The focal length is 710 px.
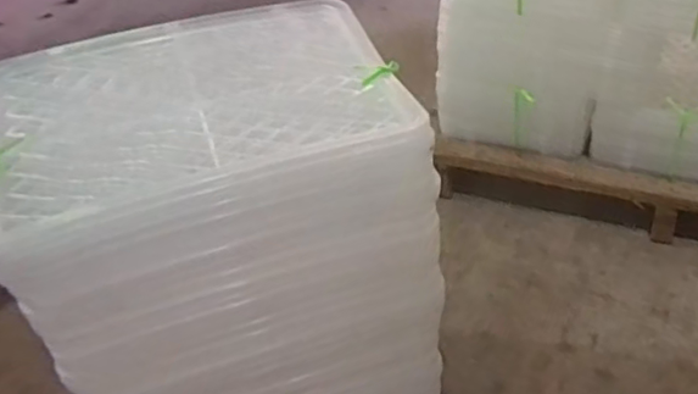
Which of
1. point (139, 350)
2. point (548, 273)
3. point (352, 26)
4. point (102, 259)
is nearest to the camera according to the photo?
point (102, 259)

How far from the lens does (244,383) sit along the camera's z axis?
85.9 cm

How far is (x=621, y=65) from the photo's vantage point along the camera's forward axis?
121.6 centimetres

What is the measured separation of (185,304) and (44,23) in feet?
6.091

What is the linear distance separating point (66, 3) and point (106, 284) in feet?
6.535

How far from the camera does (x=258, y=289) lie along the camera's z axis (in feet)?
2.524

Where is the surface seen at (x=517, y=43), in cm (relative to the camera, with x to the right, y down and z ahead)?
(30.9, -28.0, 126.8)

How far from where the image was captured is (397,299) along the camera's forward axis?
0.831 metres

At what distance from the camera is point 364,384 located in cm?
91.6

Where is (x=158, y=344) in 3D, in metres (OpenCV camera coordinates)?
(-0.194, 0.155, 0.774)

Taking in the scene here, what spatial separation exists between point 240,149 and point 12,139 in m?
0.224

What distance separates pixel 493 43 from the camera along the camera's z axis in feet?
4.230

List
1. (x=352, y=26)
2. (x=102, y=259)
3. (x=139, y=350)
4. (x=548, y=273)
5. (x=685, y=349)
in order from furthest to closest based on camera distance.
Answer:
(x=548, y=273) → (x=685, y=349) → (x=352, y=26) → (x=139, y=350) → (x=102, y=259)

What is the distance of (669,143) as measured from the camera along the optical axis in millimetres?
1255

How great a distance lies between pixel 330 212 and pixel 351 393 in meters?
0.312

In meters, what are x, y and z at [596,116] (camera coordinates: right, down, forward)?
(0.473, -0.154, 1.304)

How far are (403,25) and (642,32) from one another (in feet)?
3.330

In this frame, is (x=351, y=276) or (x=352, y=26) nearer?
(x=351, y=276)

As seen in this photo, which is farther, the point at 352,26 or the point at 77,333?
the point at 352,26

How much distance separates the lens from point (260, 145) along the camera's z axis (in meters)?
0.700

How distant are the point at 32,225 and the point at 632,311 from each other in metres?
0.987

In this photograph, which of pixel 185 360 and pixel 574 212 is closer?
pixel 185 360

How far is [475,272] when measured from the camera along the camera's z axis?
4.460ft
